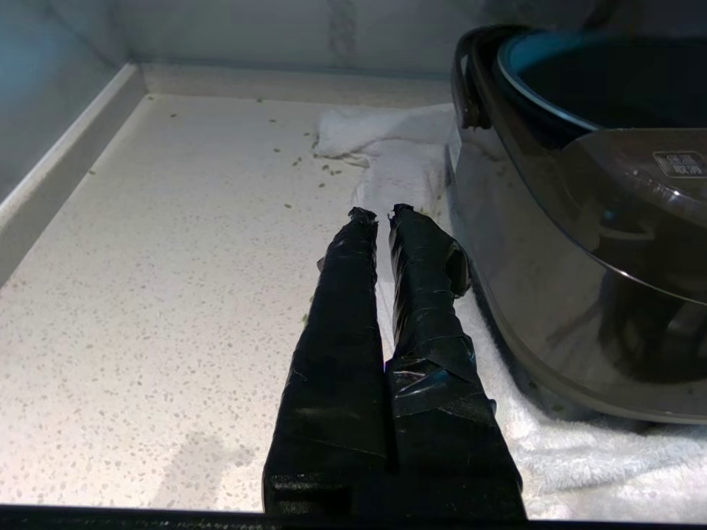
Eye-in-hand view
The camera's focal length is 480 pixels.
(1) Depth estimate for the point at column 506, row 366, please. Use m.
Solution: 0.356 m
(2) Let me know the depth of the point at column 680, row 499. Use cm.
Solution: 30.2 cm
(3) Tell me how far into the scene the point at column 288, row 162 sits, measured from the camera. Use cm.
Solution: 54.9 cm
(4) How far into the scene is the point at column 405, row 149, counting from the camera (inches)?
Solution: 20.9 in
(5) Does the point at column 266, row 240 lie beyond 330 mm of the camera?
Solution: yes
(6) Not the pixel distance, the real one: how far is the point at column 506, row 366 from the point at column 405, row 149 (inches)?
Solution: 10.7 in
